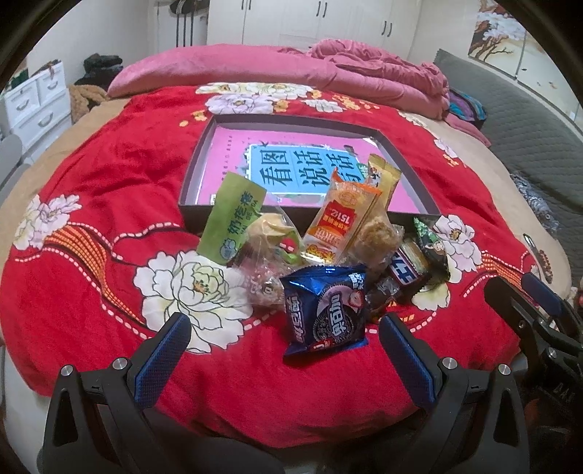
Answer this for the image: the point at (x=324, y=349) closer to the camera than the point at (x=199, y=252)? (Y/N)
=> Y
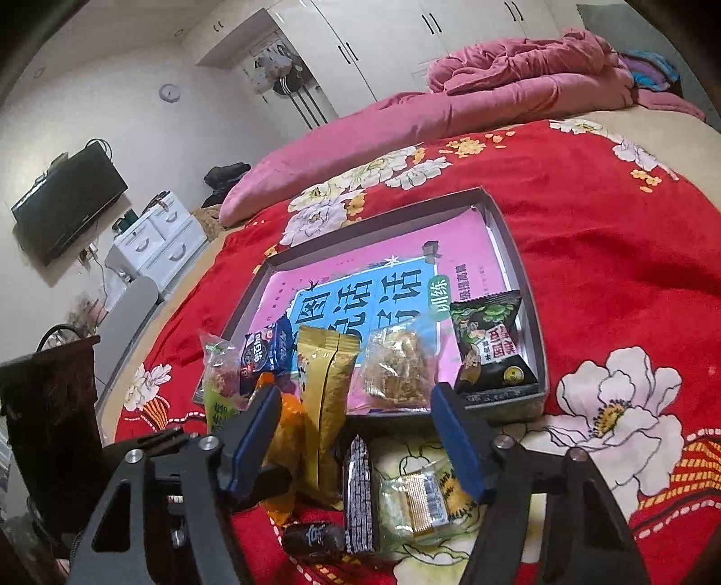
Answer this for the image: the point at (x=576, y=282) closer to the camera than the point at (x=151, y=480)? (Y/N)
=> N
